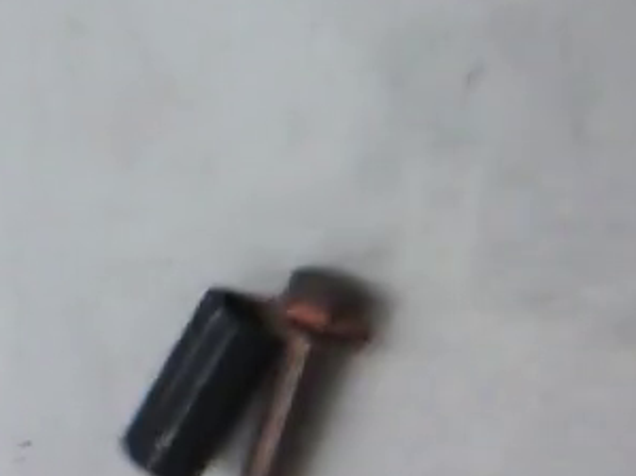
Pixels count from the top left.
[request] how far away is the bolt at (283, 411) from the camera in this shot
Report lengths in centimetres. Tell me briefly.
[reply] The camera is separated from the bolt at (283, 411) by 19.9 centimetres.
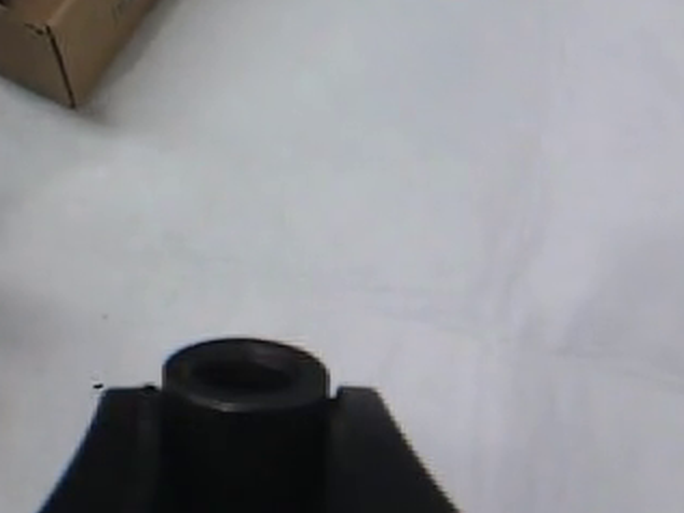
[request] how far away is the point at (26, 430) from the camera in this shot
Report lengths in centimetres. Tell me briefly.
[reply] The camera is separated from the point at (26, 430) by 34.8 centimetres.
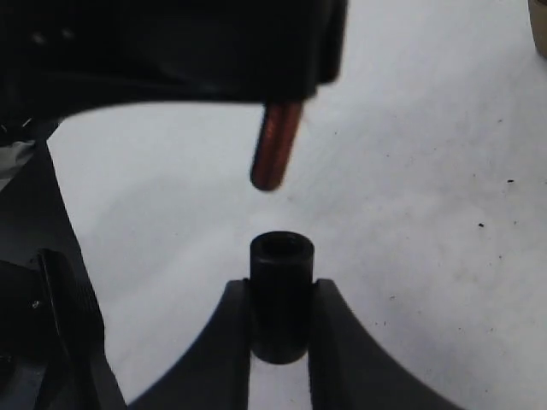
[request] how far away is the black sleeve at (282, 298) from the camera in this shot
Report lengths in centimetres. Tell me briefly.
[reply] The camera is separated from the black sleeve at (282, 298) by 10.7 centimetres.
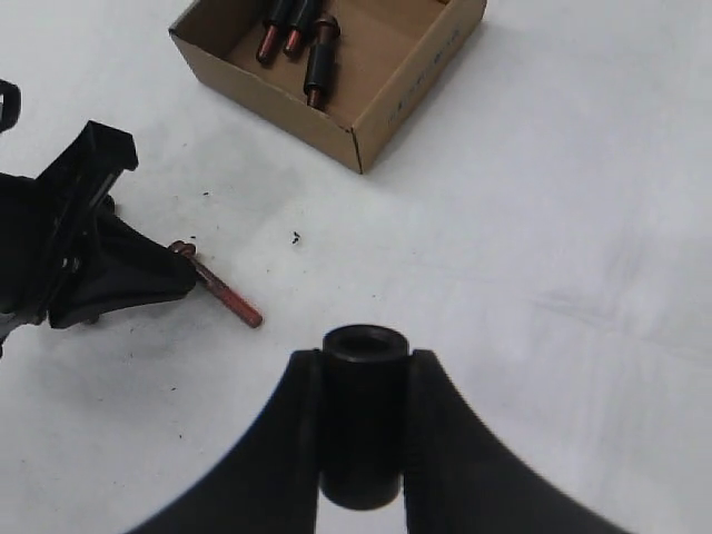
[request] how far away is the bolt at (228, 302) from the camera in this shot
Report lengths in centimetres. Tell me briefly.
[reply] The camera is separated from the bolt at (228, 302) by 33.4 centimetres.
